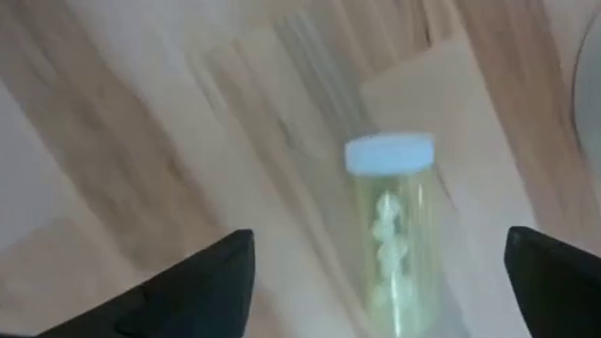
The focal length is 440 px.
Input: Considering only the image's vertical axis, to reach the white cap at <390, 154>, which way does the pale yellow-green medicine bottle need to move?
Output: up
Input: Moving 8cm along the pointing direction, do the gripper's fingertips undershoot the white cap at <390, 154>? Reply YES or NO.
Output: NO
